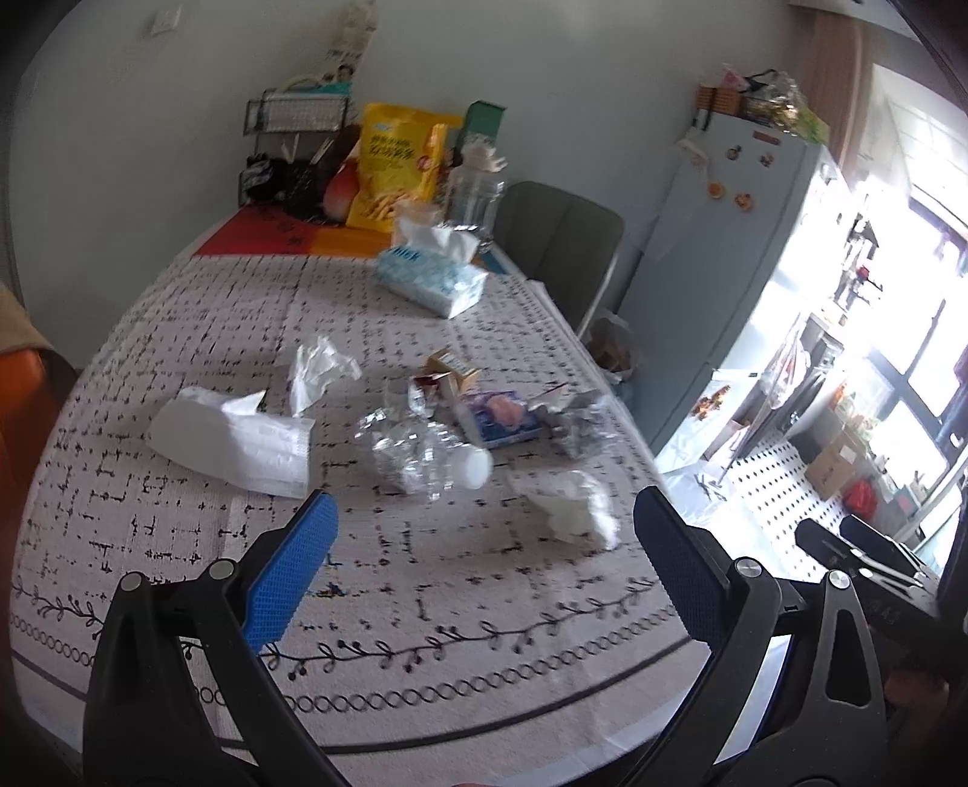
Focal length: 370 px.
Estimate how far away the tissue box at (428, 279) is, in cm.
51.8
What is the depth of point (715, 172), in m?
0.930
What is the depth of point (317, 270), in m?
0.530
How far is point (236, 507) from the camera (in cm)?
22.4
